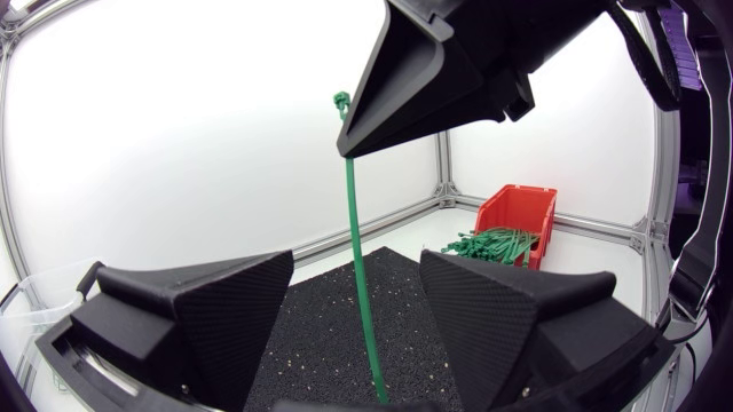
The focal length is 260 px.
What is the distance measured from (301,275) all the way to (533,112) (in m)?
0.72

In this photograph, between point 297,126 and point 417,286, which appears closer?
point 417,286

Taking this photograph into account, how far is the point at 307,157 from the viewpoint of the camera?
61.8 centimetres

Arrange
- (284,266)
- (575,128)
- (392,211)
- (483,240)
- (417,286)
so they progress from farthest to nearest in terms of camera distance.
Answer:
(392,211)
(575,128)
(417,286)
(483,240)
(284,266)

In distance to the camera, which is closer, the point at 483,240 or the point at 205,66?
the point at 483,240

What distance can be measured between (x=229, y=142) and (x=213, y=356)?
53.8cm

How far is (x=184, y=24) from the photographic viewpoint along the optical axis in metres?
0.40

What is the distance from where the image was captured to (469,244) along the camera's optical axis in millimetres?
397

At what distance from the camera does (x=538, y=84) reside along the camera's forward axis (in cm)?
52.7

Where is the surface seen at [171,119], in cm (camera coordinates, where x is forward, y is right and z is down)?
(42.9, -38.4, -14.0)

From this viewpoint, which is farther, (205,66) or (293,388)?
(205,66)

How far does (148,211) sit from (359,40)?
686 millimetres

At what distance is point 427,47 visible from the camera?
0.09m

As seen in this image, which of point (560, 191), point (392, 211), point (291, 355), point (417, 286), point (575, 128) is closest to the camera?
point (291, 355)

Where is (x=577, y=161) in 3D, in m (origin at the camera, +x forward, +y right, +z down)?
(0.485, 0.572, -0.064)

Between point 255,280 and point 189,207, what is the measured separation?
519mm

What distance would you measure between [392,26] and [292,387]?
36.3 centimetres

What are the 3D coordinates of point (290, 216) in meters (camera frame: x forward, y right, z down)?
(0.612, -0.158, 0.073)

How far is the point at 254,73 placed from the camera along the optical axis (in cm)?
51.6

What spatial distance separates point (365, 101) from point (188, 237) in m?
0.54

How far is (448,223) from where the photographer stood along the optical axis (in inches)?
28.49

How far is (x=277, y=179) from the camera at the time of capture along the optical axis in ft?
1.92

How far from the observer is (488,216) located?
1.605 feet
